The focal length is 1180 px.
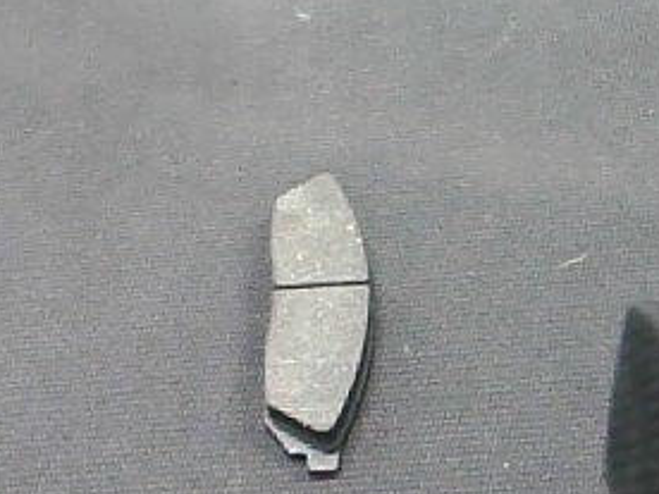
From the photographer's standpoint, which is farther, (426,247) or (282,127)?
(282,127)

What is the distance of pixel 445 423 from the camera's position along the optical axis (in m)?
0.382

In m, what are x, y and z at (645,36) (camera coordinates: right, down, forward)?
(0.127, -0.084, 0.476)

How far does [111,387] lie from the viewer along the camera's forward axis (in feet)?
1.308

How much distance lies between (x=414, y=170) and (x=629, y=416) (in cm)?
32.4

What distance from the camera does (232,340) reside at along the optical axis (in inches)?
15.97

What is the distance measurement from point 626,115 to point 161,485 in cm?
21.9

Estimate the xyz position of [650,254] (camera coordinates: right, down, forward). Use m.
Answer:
(0.109, 0.002, 0.413)

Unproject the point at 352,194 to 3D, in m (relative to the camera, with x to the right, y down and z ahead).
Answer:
(0.008, -0.019, 0.440)

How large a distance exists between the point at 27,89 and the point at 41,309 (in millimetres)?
114

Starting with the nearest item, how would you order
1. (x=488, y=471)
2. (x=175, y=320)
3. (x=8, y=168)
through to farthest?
1. (x=488, y=471)
2. (x=175, y=320)
3. (x=8, y=168)

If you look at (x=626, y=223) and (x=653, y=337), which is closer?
(x=653, y=337)

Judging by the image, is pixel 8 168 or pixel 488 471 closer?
pixel 488 471

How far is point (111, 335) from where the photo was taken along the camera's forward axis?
0.411 meters

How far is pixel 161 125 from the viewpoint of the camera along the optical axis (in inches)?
18.45

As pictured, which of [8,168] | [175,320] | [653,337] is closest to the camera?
[653,337]

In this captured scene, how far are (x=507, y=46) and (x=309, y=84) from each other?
0.082 m

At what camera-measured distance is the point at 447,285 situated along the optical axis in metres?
0.412

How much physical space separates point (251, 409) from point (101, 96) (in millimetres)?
162

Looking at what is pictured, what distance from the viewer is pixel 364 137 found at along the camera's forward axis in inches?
17.95

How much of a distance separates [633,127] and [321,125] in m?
0.118

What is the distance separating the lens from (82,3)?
520 millimetres

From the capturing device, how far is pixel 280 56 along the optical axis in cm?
48.8
